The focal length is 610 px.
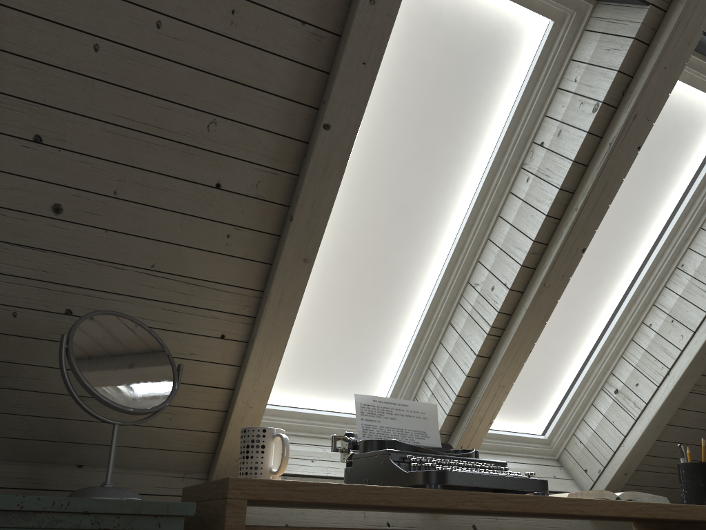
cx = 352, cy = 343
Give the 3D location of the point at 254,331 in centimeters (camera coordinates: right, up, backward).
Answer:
(-20, 3, -125)

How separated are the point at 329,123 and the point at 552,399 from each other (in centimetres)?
133

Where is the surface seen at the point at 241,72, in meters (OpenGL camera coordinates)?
(-0.19, 0.45, -1.01)

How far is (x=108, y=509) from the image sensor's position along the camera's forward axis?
32.1 inches

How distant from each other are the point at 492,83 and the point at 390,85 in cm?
25

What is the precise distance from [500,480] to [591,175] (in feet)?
2.19

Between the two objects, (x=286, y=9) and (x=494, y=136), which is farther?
(x=494, y=136)

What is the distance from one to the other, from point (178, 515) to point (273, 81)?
72 cm

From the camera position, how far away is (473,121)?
1.44m

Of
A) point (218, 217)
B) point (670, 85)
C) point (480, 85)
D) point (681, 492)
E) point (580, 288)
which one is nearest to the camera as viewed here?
point (218, 217)

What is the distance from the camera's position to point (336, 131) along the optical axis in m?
1.07

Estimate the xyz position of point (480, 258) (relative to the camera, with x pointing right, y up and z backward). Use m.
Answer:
(0.32, 0.22, -1.53)

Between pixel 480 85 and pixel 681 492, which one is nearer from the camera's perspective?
pixel 480 85

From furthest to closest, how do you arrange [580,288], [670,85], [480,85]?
[580,288]
[480,85]
[670,85]

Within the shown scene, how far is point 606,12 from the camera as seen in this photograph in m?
1.26

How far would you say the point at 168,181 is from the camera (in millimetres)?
1071

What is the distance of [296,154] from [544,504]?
2.66ft

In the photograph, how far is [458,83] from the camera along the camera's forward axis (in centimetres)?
138

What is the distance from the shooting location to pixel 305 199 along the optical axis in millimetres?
1117

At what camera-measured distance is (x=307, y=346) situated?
164 centimetres

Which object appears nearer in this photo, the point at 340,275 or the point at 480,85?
the point at 480,85

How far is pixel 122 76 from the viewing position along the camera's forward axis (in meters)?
0.97

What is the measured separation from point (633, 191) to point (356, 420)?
1.01 metres
